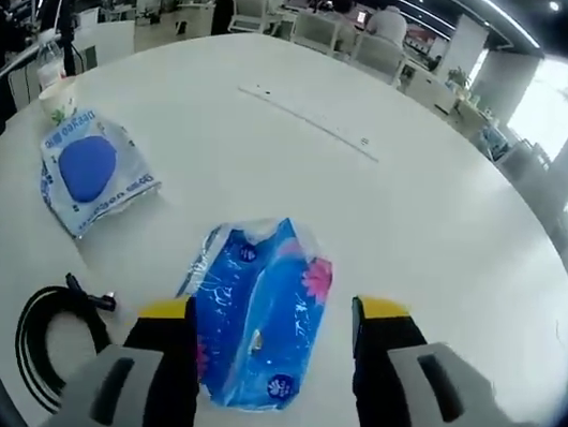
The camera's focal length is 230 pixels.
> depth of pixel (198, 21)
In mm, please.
2865
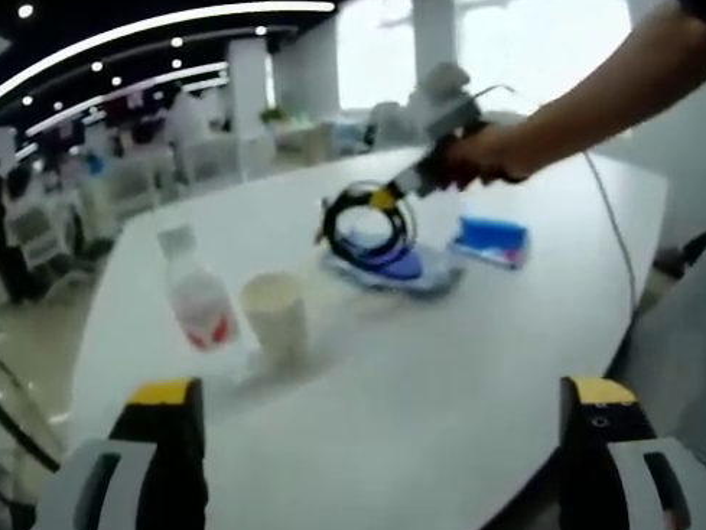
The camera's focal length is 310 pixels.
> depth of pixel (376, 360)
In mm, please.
316
